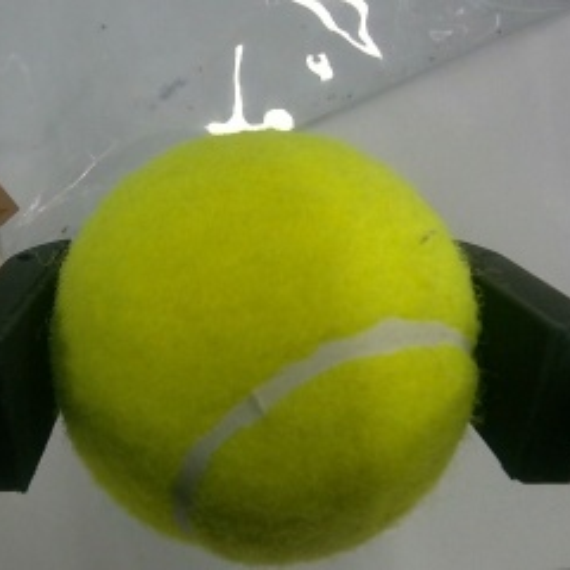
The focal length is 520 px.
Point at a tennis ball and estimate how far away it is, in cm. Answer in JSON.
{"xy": [264, 326], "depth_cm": 6.5}
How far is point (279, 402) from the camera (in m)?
0.064
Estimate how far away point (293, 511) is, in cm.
6.5
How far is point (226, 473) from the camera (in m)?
0.065
